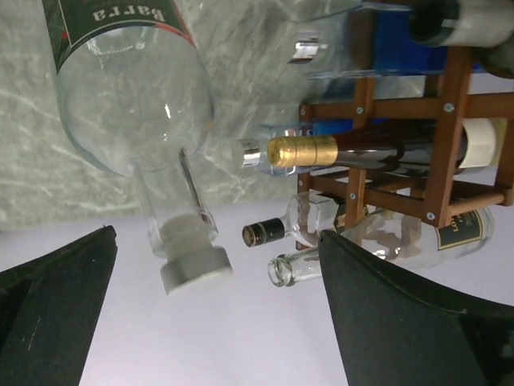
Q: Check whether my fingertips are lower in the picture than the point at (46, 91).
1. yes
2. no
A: 1
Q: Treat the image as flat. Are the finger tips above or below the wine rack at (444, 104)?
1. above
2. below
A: 2
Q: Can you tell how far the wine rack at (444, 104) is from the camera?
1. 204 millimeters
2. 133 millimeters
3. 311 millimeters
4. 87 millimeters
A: 3
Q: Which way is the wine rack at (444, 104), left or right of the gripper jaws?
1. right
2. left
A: 1
